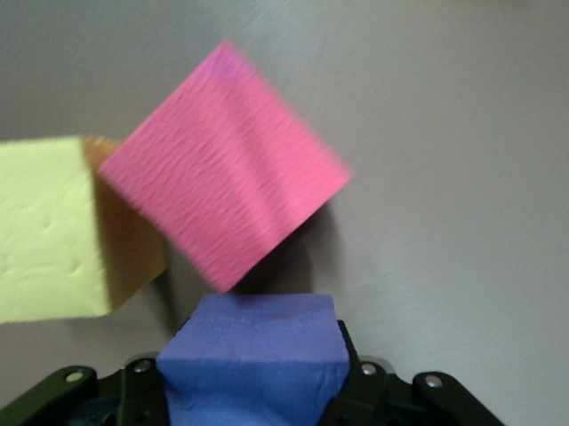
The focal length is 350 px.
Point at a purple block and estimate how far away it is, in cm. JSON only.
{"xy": [253, 359], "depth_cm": 11.0}
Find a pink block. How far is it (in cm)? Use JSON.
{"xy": [224, 168], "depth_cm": 11.2}
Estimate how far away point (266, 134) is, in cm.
11.1
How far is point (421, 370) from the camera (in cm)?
18.8
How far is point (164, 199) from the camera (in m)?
0.11
